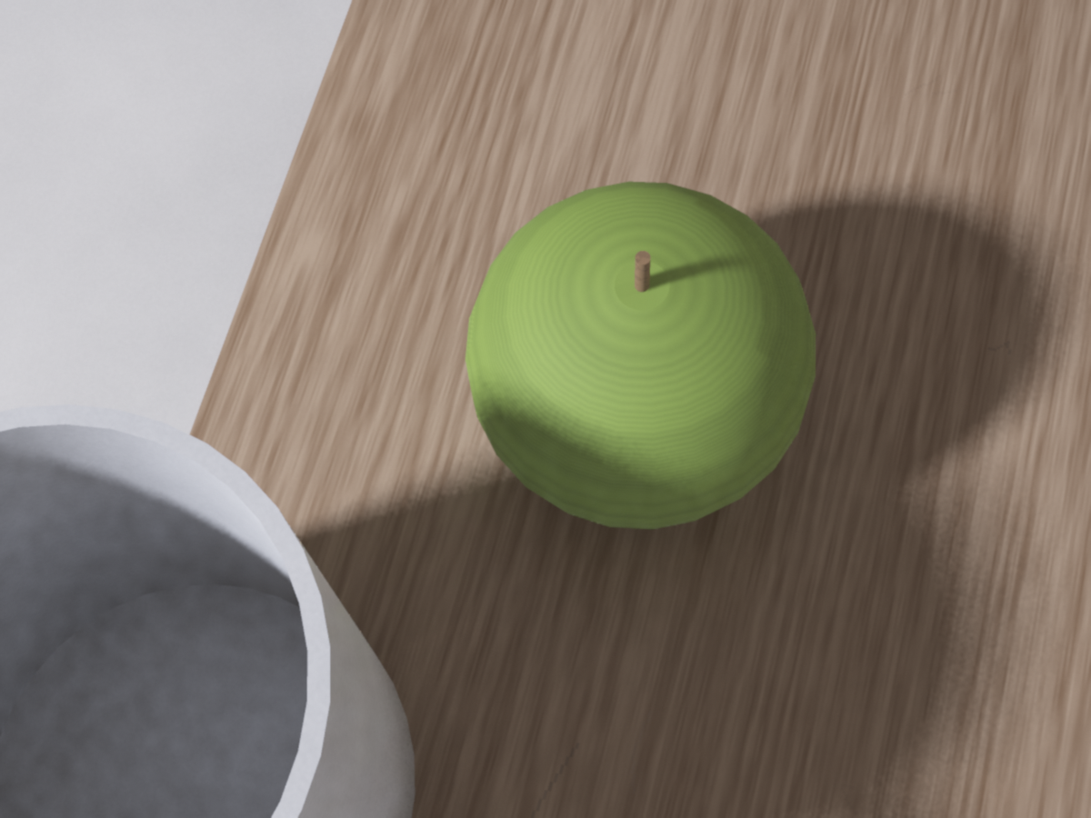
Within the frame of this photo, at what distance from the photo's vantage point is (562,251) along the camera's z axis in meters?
0.265

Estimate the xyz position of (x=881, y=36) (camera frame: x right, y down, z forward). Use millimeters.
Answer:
(74, -82, 344)

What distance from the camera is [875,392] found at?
0.313 metres

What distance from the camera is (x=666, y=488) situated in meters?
0.265

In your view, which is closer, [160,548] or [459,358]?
[160,548]

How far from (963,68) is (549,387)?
0.139 meters

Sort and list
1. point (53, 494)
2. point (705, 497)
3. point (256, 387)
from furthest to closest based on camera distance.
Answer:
1. point (256, 387)
2. point (705, 497)
3. point (53, 494)

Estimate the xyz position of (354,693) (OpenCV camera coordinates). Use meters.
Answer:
(-0.028, 0.041, 0.224)

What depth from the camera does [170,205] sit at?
33.7 centimetres

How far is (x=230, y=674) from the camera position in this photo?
294mm

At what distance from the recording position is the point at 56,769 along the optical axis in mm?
289

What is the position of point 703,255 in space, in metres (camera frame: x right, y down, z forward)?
(0.027, -0.026, 0.262)

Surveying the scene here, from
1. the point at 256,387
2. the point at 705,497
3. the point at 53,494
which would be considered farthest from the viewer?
the point at 256,387

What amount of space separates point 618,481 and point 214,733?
92 millimetres

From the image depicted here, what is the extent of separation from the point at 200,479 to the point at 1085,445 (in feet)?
0.577

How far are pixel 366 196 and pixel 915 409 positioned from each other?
0.405 feet

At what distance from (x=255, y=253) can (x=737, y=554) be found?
0.120 m

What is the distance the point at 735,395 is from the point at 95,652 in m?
0.132

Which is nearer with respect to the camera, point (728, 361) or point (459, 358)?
point (728, 361)

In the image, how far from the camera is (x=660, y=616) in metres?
0.298

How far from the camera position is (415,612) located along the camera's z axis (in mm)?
301

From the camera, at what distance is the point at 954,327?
0.318 m
